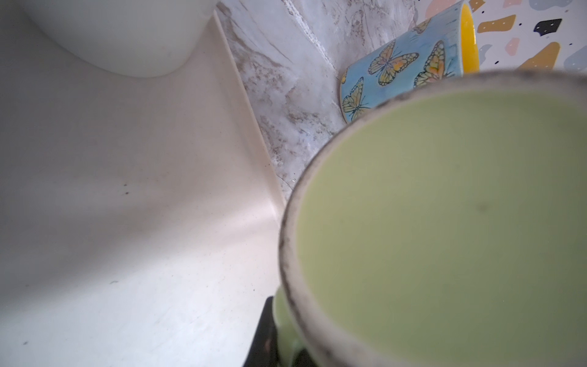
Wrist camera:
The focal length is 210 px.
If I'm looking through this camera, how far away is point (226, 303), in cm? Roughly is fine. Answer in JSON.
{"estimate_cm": 15}
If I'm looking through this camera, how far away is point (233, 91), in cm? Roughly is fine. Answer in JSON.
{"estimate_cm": 15}
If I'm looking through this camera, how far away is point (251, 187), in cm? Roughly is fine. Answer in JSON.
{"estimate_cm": 16}
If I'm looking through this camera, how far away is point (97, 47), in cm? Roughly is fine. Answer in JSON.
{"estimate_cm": 9}
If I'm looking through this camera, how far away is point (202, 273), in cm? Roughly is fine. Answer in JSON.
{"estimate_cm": 14}
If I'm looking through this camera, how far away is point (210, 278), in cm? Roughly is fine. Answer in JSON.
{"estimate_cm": 14}
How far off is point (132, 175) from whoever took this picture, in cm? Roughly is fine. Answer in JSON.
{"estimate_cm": 12}
